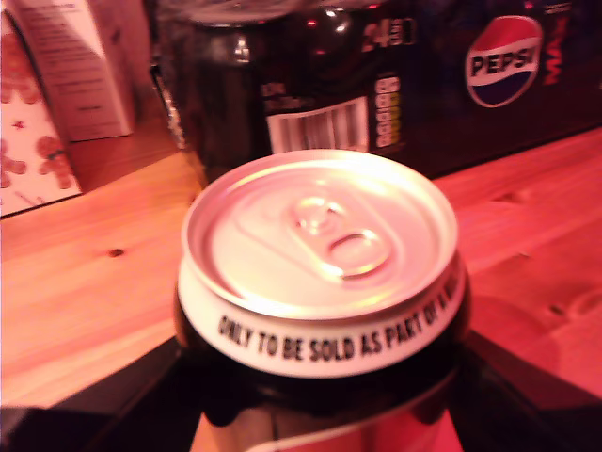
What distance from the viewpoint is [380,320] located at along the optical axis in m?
0.069

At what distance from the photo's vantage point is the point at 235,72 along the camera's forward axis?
0.212 m

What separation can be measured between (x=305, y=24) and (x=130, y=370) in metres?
0.183

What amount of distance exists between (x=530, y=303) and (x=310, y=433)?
6.89 inches

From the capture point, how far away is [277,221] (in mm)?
85

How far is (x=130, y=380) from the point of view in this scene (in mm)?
90

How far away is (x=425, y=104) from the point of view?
0.265 m

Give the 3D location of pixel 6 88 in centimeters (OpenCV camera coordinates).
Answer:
(-18.1, -8.6, 25.6)

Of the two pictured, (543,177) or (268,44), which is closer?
(268,44)

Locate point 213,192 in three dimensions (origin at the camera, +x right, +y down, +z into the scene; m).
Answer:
(-0.020, -0.008, 0.091)

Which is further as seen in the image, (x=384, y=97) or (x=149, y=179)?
(x=149, y=179)

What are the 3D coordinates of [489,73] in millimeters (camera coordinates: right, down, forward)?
(117, -100, 274)

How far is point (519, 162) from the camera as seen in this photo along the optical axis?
316 mm

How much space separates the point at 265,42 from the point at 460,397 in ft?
0.581

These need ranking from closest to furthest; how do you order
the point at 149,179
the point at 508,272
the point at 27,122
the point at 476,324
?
the point at 476,324
the point at 508,272
the point at 27,122
the point at 149,179

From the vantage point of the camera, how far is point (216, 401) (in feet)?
0.264

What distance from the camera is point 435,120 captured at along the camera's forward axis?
0.274 meters

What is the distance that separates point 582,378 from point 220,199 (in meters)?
0.173

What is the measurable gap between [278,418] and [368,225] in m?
0.038

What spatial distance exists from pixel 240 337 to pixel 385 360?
0.079 ft

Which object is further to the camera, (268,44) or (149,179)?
(149,179)

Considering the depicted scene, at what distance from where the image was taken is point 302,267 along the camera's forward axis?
0.075m

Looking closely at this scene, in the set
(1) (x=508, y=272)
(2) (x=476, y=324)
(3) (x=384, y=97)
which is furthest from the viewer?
(3) (x=384, y=97)
